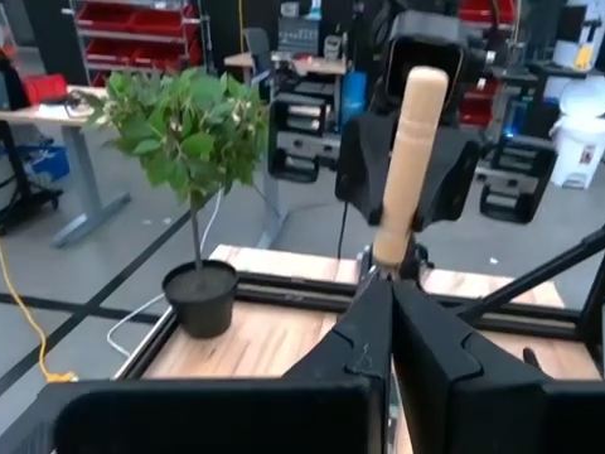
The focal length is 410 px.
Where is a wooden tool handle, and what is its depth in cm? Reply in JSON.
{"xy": [425, 87], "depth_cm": 16.3}
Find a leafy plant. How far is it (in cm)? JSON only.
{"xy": [188, 117], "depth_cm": 50.9}
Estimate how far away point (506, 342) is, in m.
0.729
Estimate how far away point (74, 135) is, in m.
2.464
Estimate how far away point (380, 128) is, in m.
0.243
